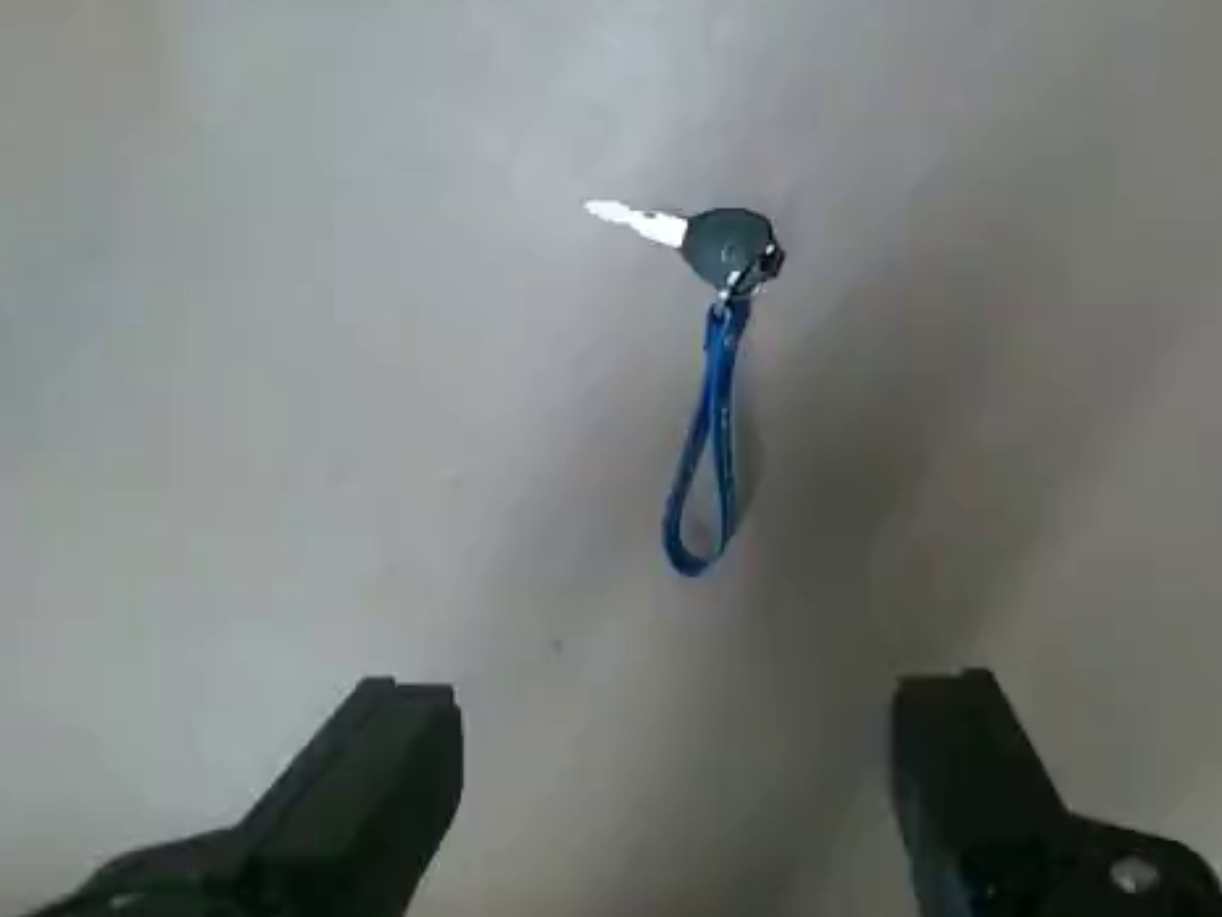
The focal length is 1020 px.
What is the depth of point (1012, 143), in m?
0.338
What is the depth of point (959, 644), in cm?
37.2
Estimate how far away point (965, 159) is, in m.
0.339
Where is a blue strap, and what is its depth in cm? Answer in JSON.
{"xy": [725, 320], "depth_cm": 34.4}
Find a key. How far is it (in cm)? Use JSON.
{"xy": [725, 246], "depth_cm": 33.9}
